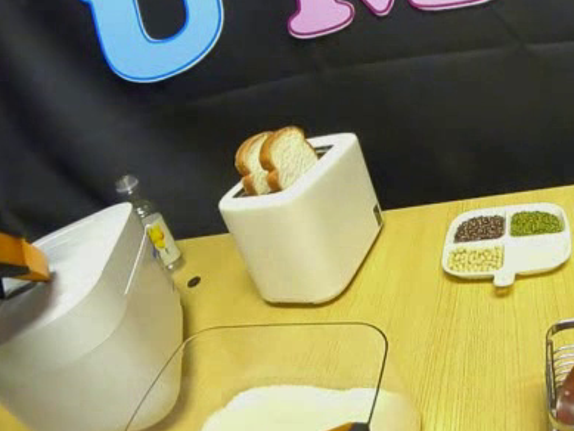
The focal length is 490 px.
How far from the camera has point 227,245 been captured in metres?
0.842

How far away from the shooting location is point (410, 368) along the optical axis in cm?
41.9

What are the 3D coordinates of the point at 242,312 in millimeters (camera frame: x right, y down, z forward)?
(-66, 143, 629)

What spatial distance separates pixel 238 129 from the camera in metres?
0.849

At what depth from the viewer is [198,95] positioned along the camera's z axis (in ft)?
2.743

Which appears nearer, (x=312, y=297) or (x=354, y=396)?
(x=354, y=396)

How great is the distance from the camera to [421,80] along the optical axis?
28.39 inches

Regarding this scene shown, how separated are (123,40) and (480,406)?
0.876 meters

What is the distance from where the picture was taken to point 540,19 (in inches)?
24.25

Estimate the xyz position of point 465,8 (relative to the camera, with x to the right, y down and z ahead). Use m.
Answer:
(0.252, -0.379, 0.645)

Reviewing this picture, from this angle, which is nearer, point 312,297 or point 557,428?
point 557,428

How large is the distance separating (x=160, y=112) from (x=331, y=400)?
0.679 m

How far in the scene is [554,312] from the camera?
0.400 metres

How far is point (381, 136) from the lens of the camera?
0.786 m

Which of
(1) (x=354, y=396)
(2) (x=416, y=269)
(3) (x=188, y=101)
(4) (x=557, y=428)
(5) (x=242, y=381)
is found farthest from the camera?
(3) (x=188, y=101)

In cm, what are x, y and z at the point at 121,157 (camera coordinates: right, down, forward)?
(-35.9, -13.1, 94.1)

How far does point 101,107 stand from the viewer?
904mm

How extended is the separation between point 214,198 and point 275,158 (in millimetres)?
406

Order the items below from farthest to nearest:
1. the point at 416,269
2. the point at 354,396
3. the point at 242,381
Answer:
the point at 416,269 > the point at 242,381 > the point at 354,396

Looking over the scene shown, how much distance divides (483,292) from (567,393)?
23.9cm

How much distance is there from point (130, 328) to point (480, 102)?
2.099 ft

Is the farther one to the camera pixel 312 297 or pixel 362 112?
pixel 362 112

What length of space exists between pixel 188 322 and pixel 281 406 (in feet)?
0.861
